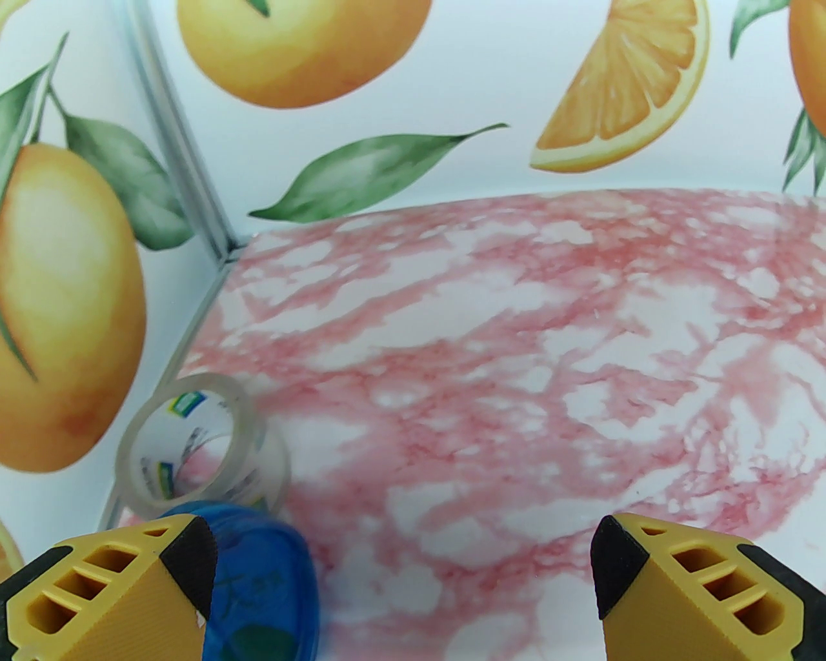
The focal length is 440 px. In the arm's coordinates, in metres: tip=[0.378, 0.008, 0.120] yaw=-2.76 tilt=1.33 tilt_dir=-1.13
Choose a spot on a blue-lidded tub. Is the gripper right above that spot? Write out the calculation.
Blue-lidded tub: at (264, 581)
Where the gripper would land: (440, 616)
Error right in the image ≈ -0.069 m
Error up in the image ≈ 0.010 m
Image right, in the arm's axes = (cos(yaw), sin(yaw)) = (cos(-2.76), sin(-2.76)) = (-0.928, -0.372)
Image up, in the arm's axes = (-sin(yaw), cos(yaw)) = (0.372, -0.928)
Move = error right × image right + error up × image up = -0.069 × (-0.928, -0.372) + 0.010 × (0.372, -0.928) = (0.068, 0.016) m
Goal = tip + move = (0.378, 0.008) + (0.068, 0.016) = (0.446, 0.024) m
Length of the move = √(0.068² + 0.016²) = 0.070 m
Lined up (within 0.02 m)? 0.070 ≥ 0.02, so no
